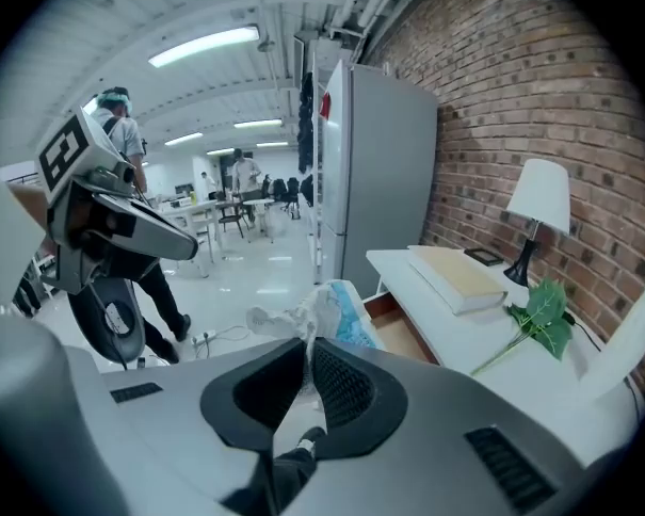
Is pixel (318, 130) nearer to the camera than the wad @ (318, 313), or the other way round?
the wad @ (318, 313)

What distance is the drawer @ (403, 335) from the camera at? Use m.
0.5 m

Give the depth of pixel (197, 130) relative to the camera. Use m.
2.9 m

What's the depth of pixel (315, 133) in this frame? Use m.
1.0 m

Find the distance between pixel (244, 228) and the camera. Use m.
3.1 m

